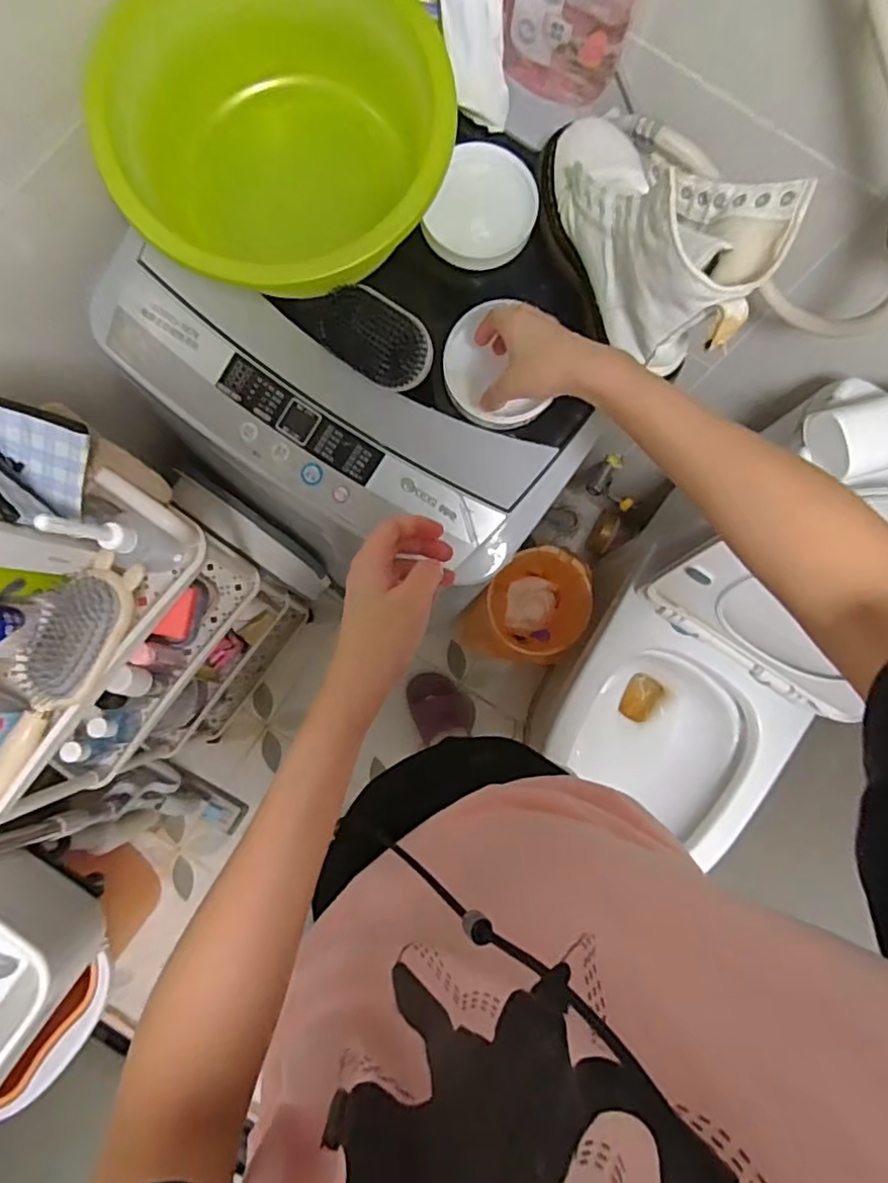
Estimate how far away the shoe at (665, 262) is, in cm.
47.7
